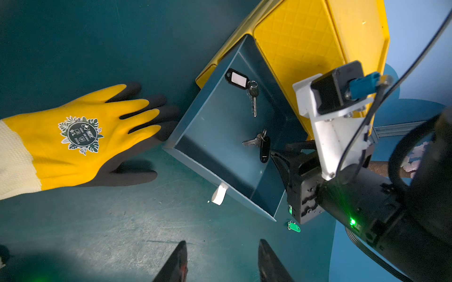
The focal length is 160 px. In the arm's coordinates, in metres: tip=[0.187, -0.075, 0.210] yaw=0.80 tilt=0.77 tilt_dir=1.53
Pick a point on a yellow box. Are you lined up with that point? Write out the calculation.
Yellow box: pixel (311, 35)
Where the gripper would land, going straight down: (151, 185)
Error right in the image ≈ 0.105 m
Error up in the image ≈ 0.156 m
Image right, in the arm's axes = (cos(yaw), sin(yaw)) = (cos(0.80), sin(0.80)) = (0.697, 0.717)
Image up, in the arm's axes = (-sin(yaw), cos(yaw)) = (-0.717, 0.697)
Move = error right × image right + error up × image up = 0.105 × (0.697, 0.717) + 0.156 × (-0.717, 0.697) = (-0.039, 0.184) m
New position = tip + move = (0.187, -0.075) + (-0.039, 0.184) = (0.148, 0.109) m
Length of the move = √((-0.039)² + 0.184²) = 0.188 m
Lined up (within 0.02 m)? 0.188 ≥ 0.02, so no
